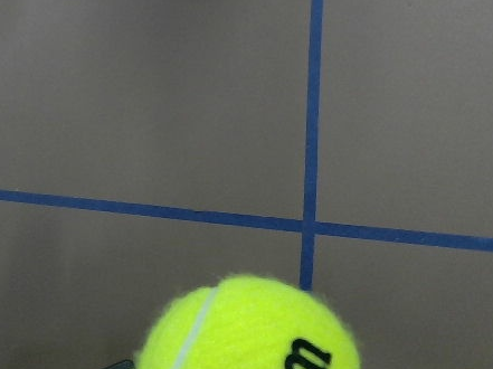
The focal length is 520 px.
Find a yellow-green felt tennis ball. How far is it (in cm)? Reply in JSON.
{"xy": [248, 337], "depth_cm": 14.2}
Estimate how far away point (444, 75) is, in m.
0.40
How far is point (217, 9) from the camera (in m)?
0.47
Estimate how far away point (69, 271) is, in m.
0.47
